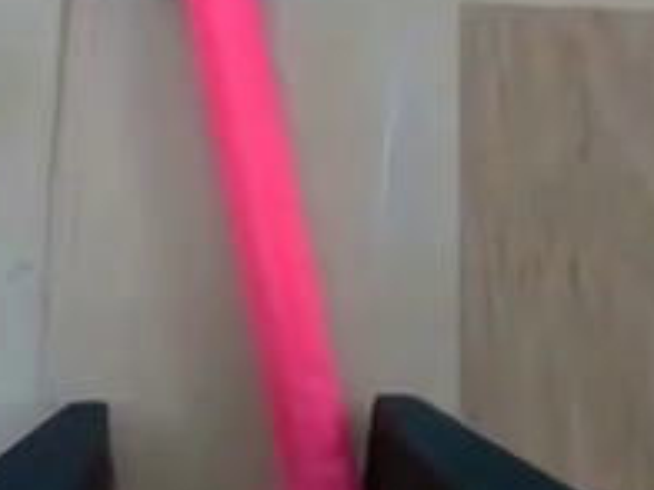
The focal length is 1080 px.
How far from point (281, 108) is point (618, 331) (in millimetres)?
38

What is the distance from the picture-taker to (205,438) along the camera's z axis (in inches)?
3.96

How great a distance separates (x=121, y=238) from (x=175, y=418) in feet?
0.058

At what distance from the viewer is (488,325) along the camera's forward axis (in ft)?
0.346

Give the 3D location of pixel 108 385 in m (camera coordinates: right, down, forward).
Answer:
(-0.021, 0.013, 0.100)

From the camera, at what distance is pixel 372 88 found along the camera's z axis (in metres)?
0.107

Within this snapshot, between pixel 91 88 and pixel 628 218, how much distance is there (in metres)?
0.053

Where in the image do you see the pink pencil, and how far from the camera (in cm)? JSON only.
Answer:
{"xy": [265, 188], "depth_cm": 10.1}

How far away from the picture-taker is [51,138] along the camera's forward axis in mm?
102

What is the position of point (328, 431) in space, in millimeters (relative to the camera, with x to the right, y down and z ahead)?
(0, 17, 99)

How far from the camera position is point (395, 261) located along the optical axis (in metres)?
0.105

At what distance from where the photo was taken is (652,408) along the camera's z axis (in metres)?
0.107

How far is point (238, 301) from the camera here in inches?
4.04

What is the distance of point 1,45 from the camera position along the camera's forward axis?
10.2 centimetres

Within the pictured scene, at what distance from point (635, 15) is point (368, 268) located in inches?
1.42
